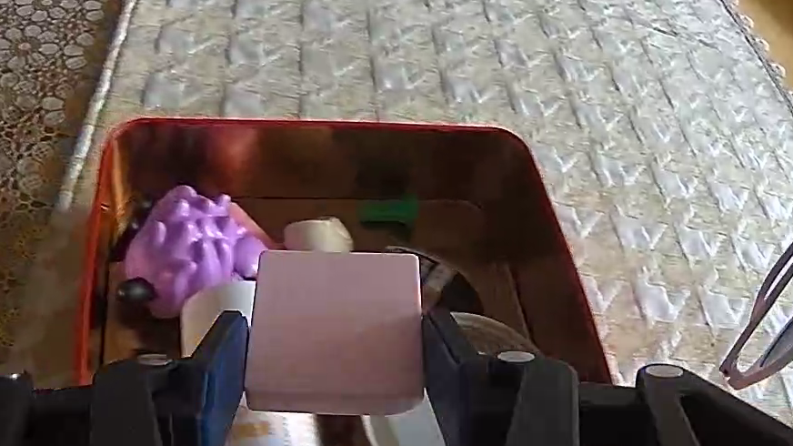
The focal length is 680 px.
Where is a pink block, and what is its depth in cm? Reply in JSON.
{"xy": [338, 319], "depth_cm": 14.0}
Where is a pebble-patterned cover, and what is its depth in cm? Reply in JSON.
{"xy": [671, 143], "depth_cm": 41.3}
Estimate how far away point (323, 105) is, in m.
0.382
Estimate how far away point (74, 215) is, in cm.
30.9
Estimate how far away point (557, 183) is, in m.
0.370
